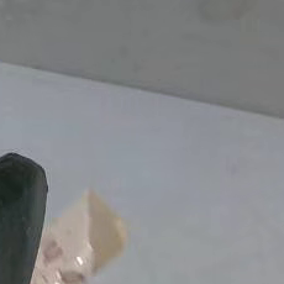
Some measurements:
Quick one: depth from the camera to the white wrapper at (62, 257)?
9 inches.
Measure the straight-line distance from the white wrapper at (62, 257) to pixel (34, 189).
6 inches.
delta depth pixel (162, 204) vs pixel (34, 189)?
12 inches.
